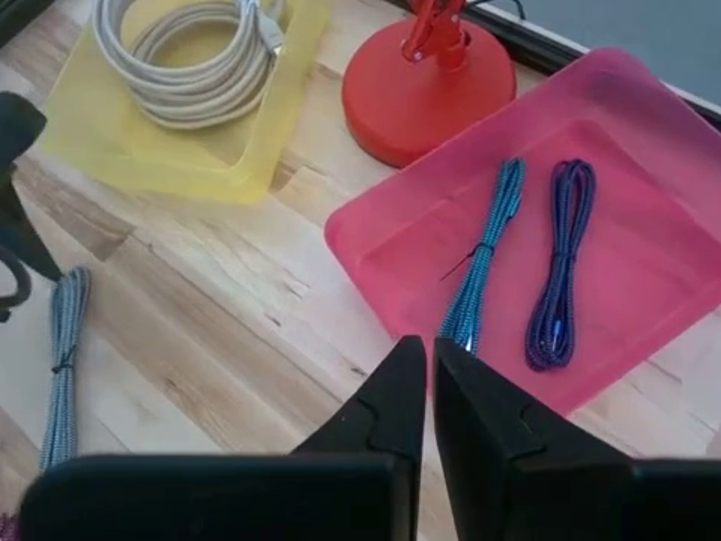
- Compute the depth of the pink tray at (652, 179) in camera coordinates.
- roughly 36.6 cm
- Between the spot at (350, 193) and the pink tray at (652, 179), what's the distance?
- roughly 23.8 cm
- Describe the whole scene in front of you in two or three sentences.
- A light wood-patterned surface holds a yellow tray with a white cable in it and a pink tray with a teal cable and a dark blue cable in it. A round red base stands between the trays, and a grey-blue cable lies on the left, by a dark gripper-like object. Black gripper jaws reach in from the bottom of the view.
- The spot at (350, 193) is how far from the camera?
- roughly 41.1 cm
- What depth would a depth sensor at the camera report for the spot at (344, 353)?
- roughly 36.2 cm
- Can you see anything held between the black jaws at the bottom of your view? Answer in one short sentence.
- No, nothing can be seen in the gap between them.
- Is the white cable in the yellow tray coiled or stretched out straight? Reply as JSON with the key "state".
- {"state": "coiled"}
